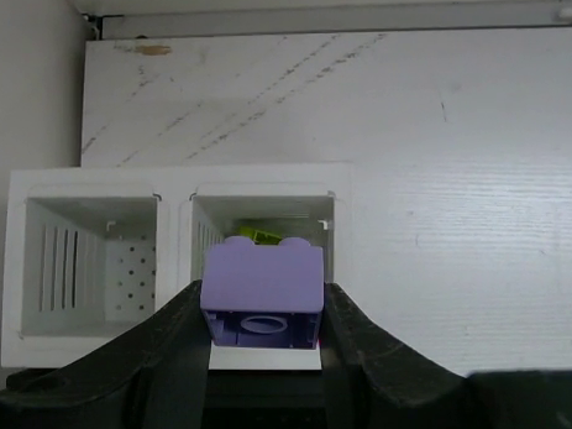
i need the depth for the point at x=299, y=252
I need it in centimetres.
Depth: 12.8 centimetres.
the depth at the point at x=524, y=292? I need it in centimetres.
About 36.4 centimetres.
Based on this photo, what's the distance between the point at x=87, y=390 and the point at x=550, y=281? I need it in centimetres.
Roughly 37.6 centimetres.
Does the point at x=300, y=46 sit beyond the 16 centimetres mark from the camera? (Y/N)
Y
